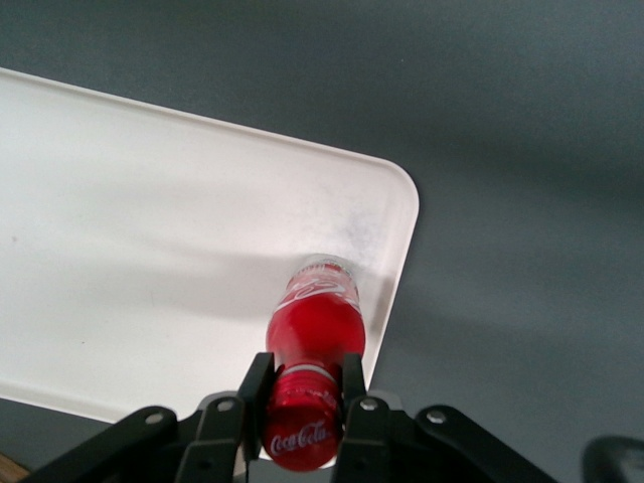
Pixel (x=322, y=302) further away than pixel (x=626, y=121)?
no
Which one's further back, the small red coke bottle at (x=313, y=347) or pixel (x=617, y=230)?
Pixel (x=617, y=230), it's more distant.
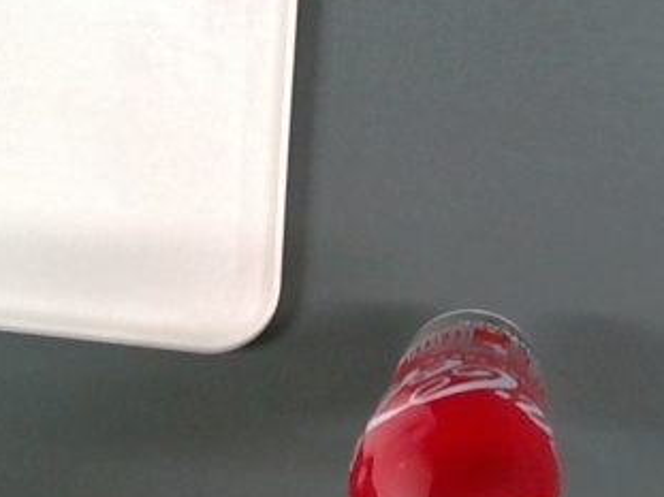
The bottle at (x=451, y=453) further away than pixel (x=652, y=367)?
no
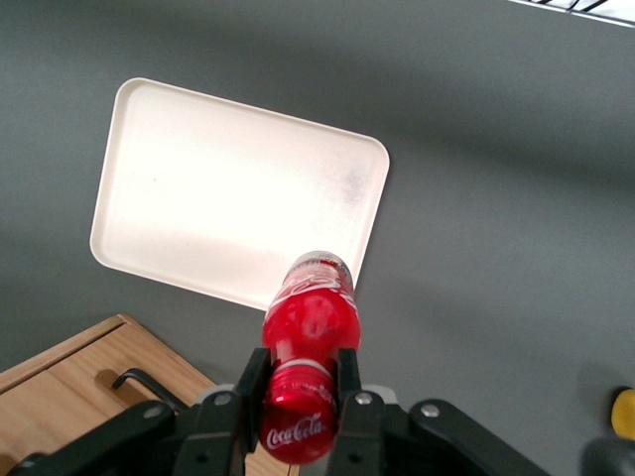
The coke bottle at (x=310, y=328) further away than pixel (x=57, y=300)?
no
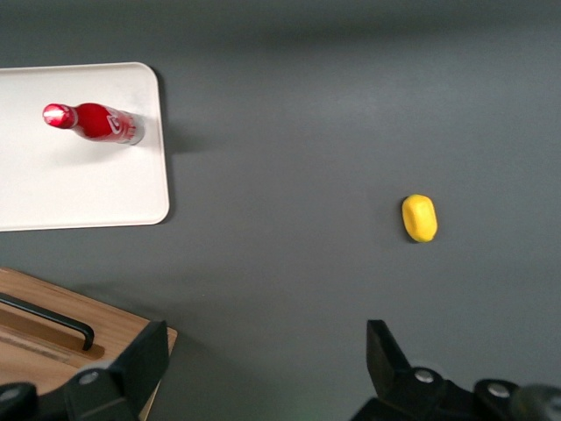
The bottle at (x=95, y=122) further away than the tray at (x=79, y=189)?
no
